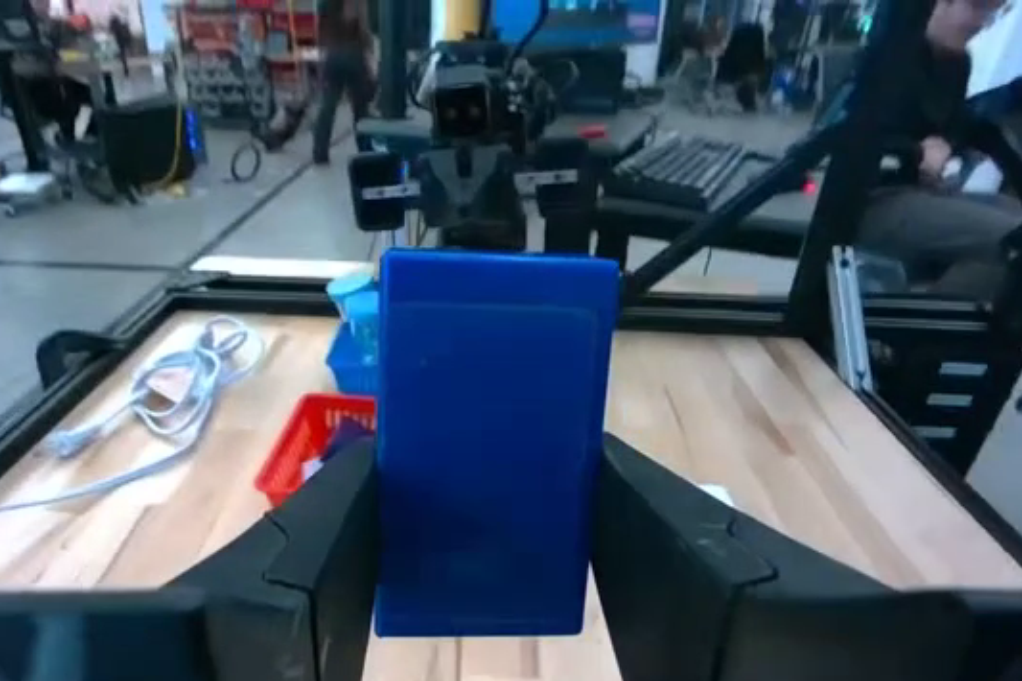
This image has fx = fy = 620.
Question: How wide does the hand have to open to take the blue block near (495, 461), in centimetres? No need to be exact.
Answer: I'd say 3 centimetres.

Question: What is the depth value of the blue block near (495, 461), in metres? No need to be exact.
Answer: About 0.09 metres.

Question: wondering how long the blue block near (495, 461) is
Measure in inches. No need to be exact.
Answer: around 2 inches

